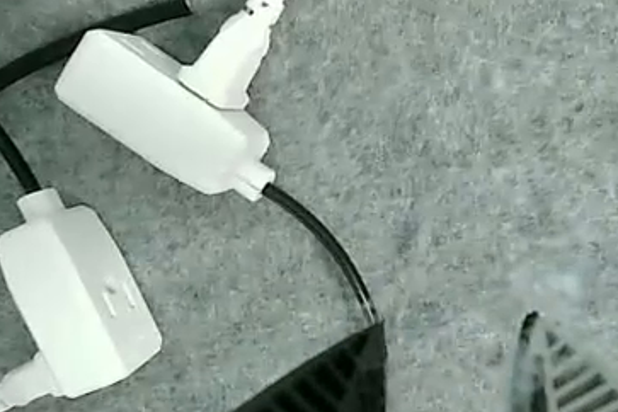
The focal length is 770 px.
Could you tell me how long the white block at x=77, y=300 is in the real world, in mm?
54
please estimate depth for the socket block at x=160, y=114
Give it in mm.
188
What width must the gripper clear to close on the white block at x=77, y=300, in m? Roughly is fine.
0.03
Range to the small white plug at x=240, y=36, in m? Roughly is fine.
0.19
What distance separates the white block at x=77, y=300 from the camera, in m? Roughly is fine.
0.20
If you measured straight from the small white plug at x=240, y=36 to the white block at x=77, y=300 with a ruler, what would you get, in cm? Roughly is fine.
8
